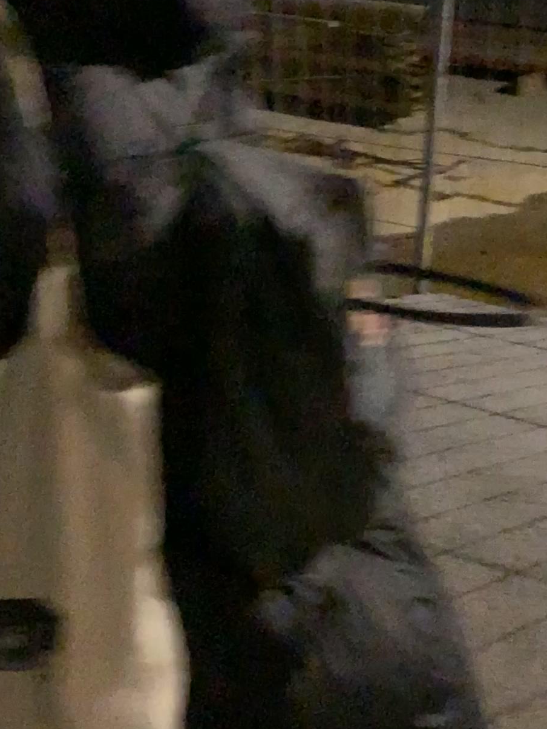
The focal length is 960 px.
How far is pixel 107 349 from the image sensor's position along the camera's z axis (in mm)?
741

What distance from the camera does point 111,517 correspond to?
730 millimetres

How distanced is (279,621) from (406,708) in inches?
7.1

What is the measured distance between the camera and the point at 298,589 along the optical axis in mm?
920

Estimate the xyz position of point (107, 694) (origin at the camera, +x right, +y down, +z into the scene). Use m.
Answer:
(-0.13, 0.25, 0.74)

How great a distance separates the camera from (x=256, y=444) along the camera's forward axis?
836mm

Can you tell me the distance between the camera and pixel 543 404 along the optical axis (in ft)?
8.99

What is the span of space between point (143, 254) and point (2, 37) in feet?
0.61

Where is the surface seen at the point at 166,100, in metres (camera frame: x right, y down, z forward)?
(-0.08, -0.21, 0.76)

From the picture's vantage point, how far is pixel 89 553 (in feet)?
2.39

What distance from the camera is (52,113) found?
0.69 m

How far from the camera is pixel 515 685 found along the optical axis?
5.90 ft

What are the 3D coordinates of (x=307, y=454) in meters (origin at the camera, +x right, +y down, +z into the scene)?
(0.03, 0.08, 0.86)

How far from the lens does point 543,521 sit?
225 cm
